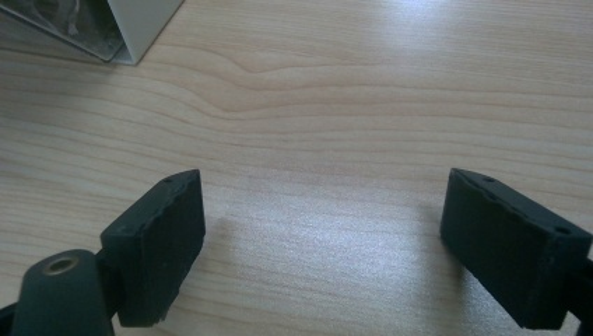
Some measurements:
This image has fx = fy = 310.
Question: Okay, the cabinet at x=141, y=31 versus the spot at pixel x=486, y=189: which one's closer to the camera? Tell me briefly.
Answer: The spot at pixel x=486, y=189 is the nearer one.

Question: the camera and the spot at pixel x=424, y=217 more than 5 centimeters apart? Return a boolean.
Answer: true

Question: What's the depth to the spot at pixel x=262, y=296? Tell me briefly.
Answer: I'd say 9.7 centimeters.

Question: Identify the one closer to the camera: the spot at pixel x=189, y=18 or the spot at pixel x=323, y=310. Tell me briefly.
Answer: Closer: the spot at pixel x=323, y=310

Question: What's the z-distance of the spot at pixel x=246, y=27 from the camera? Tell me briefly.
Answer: It's 16.3 centimeters away.

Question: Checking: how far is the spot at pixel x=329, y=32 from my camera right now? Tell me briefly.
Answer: Somewhere near 15.6 centimeters.

